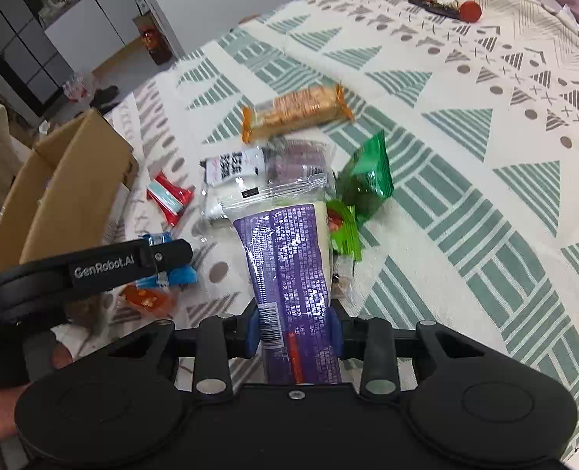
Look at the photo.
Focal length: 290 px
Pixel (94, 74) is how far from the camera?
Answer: The camera is 1723 mm from pixel (94, 74).
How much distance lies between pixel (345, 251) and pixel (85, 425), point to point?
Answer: They're about 163 mm apart.
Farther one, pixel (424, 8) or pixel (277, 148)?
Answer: Pixel (424, 8) is deeper.
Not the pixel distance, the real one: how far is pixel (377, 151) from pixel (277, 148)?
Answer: Approximately 83 mm.
